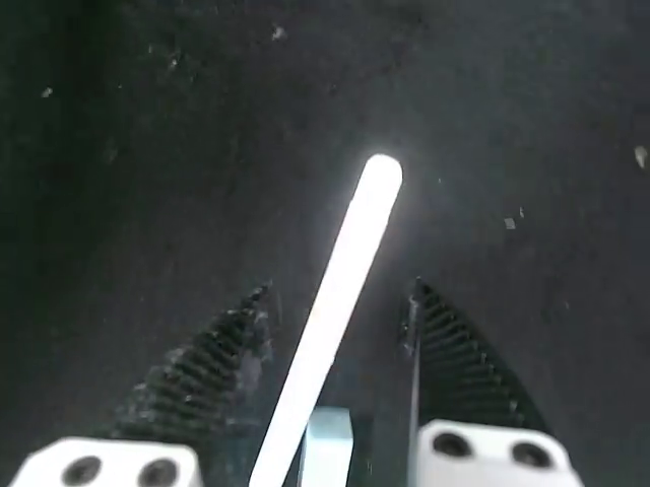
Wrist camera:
Now find how far pixel (464,347) is from pixel (230,86).
A) 6.1 inches
B) 3.7 inches
=> B)
distance camera pixel (216,208)
A) 0.9 inches
B) 3.0 inches
C) 5.6 inches
D) 1.6 inches
=> C)
What's the depth of pixel (498,67) in this frame?
A) 5.0 inches
B) 2.5 inches
=> A)
How far does pixel (251,107) sit from pixel (216,208)?
A) 2.1 inches
B) 3.3 inches
C) 1.3 inches
=> C)
distance camera pixel (54,473)
A) 1.7 inches
B) 2.7 inches
=> B)
